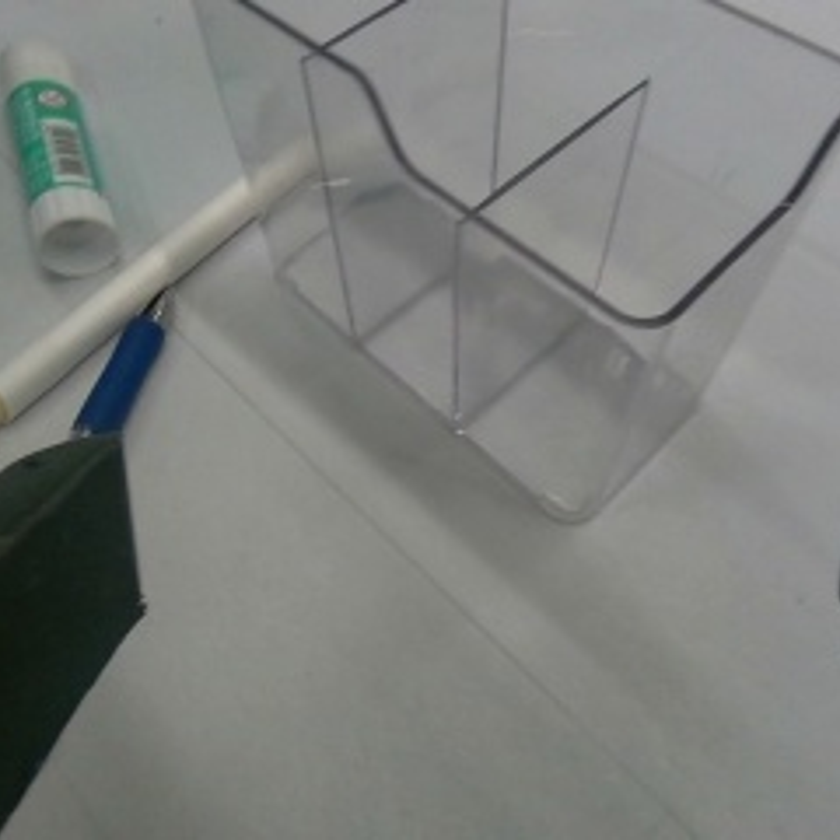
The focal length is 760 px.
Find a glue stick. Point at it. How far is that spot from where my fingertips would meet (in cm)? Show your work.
Where the fingertips would meet: at (478, 463), depth ~ 11.2 cm
Glue stick: at (71, 225), depth ~ 23.0 cm
Forward = object depth - fingertip depth = 23.0 - 11.2 = 11.8 cm
Right of the fingertips ~ -11.4 cm
Down from the fingertips ~ -6.5 cm
Distance = sqrt(forward**2 + right**2 + down**2) = sqrt(11.8**2 + (-11.4)**2 + (-6.5)**2) = 17.6 cm
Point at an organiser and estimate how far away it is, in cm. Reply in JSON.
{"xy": [593, 159], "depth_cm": 16.4}
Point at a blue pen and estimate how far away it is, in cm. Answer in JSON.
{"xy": [117, 386], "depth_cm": 21.4}
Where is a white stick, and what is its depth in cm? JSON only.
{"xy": [15, 386], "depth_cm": 21.9}
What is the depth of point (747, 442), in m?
0.208
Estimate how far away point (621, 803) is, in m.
0.166
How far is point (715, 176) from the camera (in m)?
0.164
